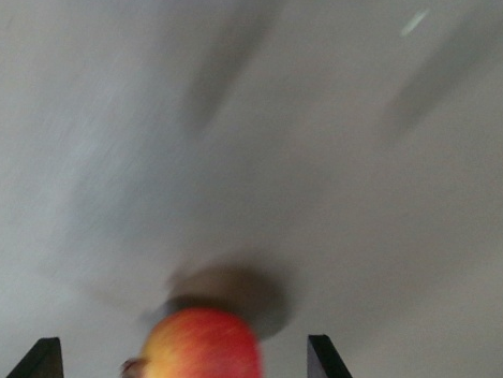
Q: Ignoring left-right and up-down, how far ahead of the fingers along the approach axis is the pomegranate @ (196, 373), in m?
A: 0.056 meters
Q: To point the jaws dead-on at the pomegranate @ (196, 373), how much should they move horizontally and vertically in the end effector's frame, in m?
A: right: 0.003 meters / down: 0.045 meters
